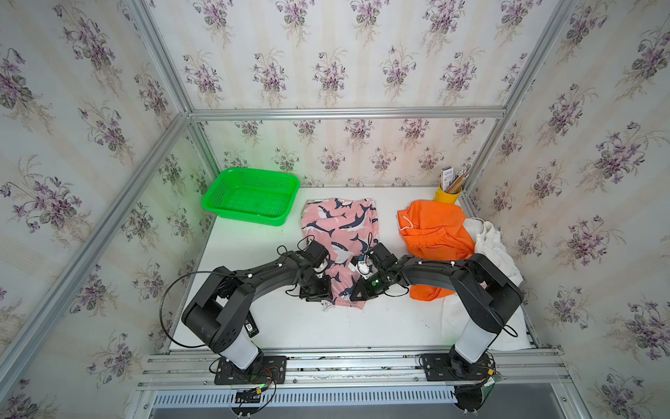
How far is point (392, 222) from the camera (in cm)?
110.0
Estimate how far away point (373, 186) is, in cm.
126.8
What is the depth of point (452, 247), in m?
0.982
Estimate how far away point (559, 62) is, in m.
0.774
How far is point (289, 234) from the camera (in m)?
1.065
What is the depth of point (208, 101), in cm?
95.0
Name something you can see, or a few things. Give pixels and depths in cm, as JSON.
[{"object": "aluminium front rail frame", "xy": [176, 382], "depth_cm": 73.0}, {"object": "pencils in cup", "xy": [451, 182], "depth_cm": 109.0}, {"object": "green plastic basket", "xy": [258, 196], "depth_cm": 118.7}, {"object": "yellow pen cup", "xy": [440, 195], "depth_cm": 108.3}]
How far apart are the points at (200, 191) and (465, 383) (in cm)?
116.5
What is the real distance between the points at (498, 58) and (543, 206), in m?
0.514
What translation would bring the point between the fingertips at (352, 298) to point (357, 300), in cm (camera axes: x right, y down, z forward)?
1.6, -0.7, -3.6
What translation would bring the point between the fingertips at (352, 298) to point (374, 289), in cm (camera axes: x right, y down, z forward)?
6.6, -5.5, -8.1
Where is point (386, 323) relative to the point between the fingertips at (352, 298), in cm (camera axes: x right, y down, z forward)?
10.9, 7.1, -3.6
